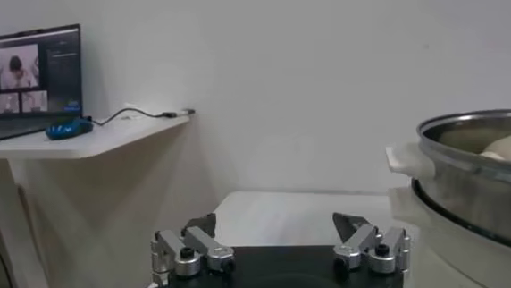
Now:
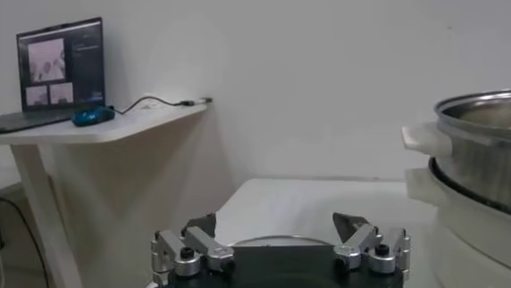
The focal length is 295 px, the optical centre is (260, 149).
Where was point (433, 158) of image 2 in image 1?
[416, 180]
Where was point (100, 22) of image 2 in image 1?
[78, 29]
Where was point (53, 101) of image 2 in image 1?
[25, 109]
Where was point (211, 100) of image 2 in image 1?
[194, 112]
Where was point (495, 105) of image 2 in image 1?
[473, 126]
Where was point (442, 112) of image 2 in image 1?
[424, 133]
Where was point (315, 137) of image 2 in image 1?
[299, 150]
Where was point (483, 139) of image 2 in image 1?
[465, 166]
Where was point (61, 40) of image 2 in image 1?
[35, 46]
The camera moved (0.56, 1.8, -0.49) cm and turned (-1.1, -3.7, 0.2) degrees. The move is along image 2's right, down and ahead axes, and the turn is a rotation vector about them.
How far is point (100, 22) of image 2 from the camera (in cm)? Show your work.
Same point in image 1: (78, 29)
Lens distortion: small
Corrected for the turn = (78, 29) rotated by (1.1, 3.7, -0.2) degrees = (102, 27)
Disparity in y = 27 - 22 = 5 px, too small to triangulate
Estimated depth ≈ 81.0 cm
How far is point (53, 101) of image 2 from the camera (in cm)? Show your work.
Same point in image 1: (25, 109)
Lens distortion: small
Corrected for the turn = (25, 109) rotated by (1.1, 3.7, -0.2) degrees = (54, 106)
Disparity in y = 106 - 101 = 5 px, too small to triangulate
Estimated depth ≈ 89.8 cm
